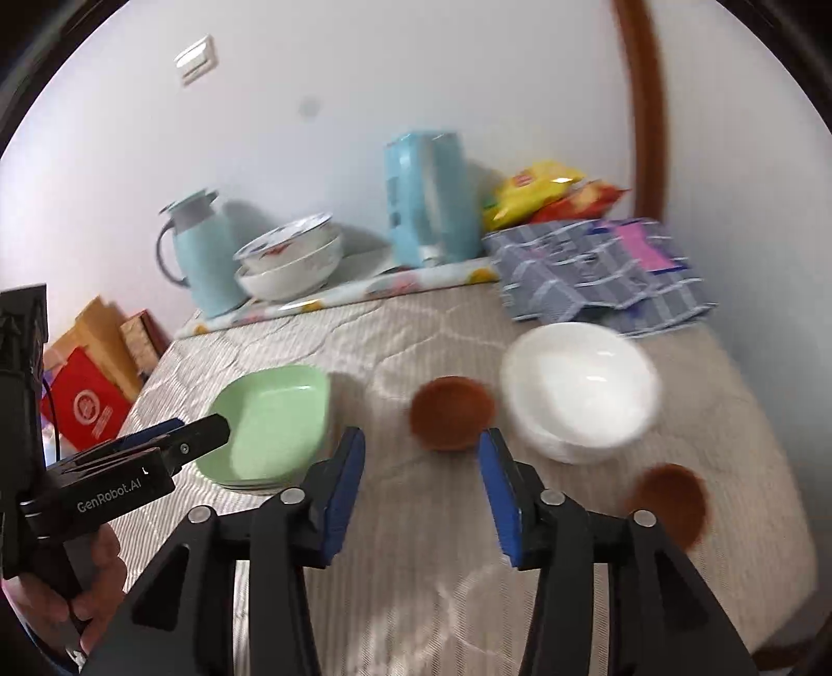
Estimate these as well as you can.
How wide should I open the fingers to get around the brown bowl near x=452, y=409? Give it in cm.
7.0 centimeters

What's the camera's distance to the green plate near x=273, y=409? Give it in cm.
31.2 centimeters

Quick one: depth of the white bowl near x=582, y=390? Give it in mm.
248 millimeters

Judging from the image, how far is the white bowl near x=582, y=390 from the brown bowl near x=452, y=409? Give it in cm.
11.4 centimeters

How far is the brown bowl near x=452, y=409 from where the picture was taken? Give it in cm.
27.1 centimeters

